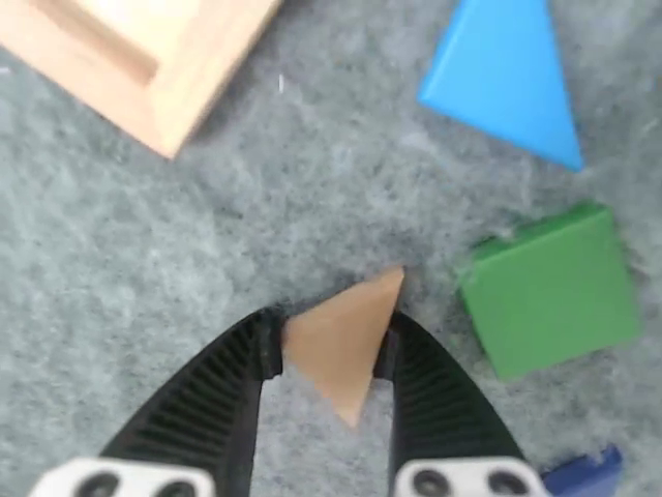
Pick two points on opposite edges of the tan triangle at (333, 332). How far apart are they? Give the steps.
Physical size ≈ 2.2 cm
Opposite edges: (290, 319), (379, 347)
Size in the image = √((379 − 290)² + (347 − 319)²) = 93 px
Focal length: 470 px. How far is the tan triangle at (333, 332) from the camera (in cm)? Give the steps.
Distance = focal length × physical size ÷ size in the image = 470 × 2.2 ÷ 93 = 11.1 cm
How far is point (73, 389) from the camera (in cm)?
12.9
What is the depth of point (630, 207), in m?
0.103
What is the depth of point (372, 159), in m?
0.099
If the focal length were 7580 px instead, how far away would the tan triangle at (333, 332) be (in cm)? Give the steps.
Distance = focal length × physical size ÷ size in the image = 7580 × 2.2 ÷ 93 = 179.3 cm
